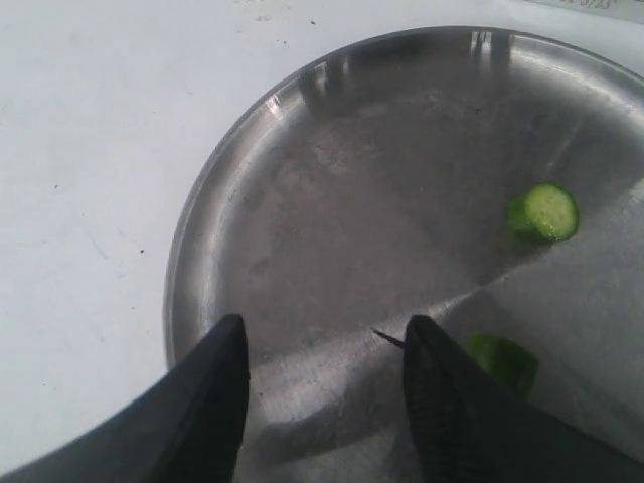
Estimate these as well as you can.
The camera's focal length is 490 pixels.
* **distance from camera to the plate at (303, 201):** 23cm
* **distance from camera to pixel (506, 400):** 8cm
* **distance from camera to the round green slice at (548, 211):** 19cm
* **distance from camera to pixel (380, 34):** 26cm
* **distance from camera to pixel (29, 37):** 27cm
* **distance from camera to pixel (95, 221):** 23cm
